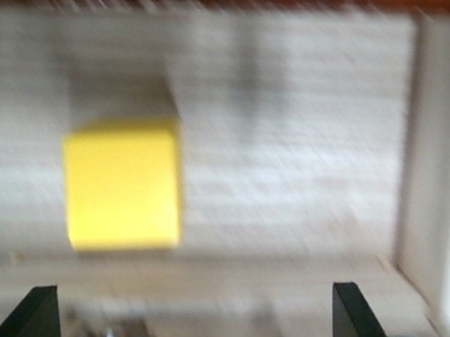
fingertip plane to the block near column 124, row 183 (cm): 3.1
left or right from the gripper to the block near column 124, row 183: left
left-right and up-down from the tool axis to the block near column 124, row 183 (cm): left 3.1, then up 3.1
